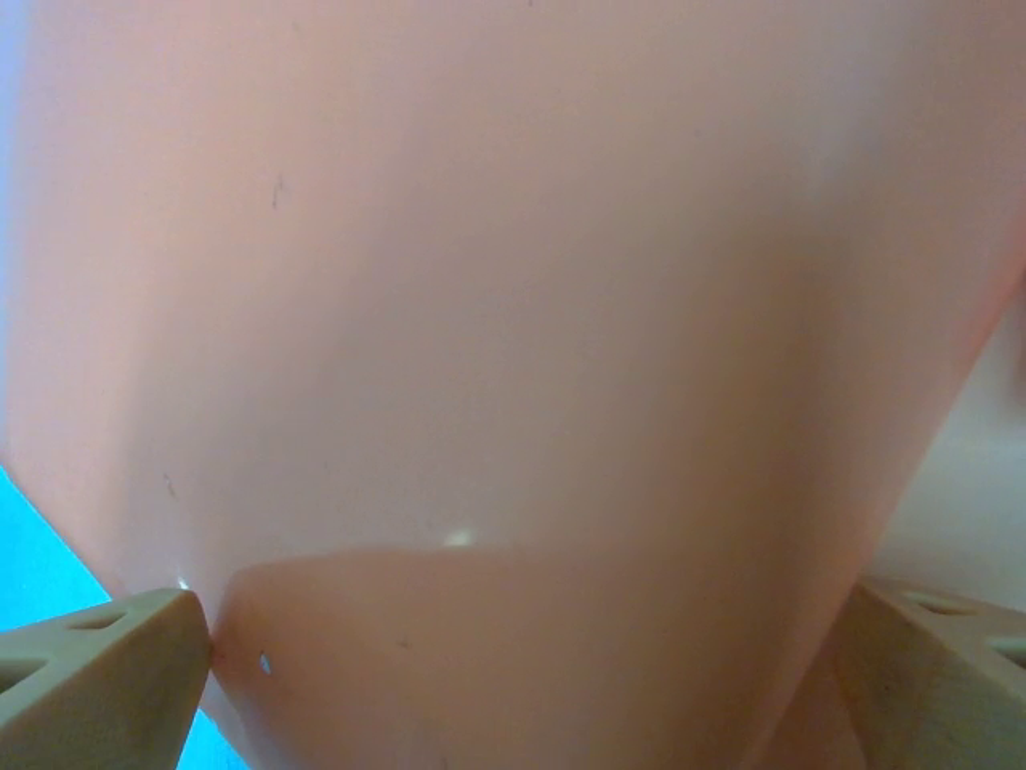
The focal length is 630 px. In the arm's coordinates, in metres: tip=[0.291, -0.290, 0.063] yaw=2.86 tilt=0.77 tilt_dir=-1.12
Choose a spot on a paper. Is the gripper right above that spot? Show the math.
Paper: pixel (513, 321)
Spot straight below the gripper: (511, 609)
Offset right in the image ~ 0.007 m
Offset up in the image ~ 0.041 m
Image right, in the arm's axes = (cos(yaw), sin(yaw)) = (cos(2.86), sin(2.86)) = (-0.961, 0.278)
Image up, in the arm's axes = (-sin(yaw), cos(yaw)) = (-0.278, -0.961)
Move = offset right * image right + offset up * image up = 0.007 * (-0.961, 0.278) + 0.041 * (-0.278, -0.961) = (-0.018, -0.037) m
New position = tip + move = (0.291, -0.290) + (-0.018, -0.037) = (0.273, -0.327) m
Length of the move = sqrt((-0.018)**2 + (-0.037)**2) = 0.041 m
Lined up (within 0.02 m)? 0.041 >= 0.02, so no
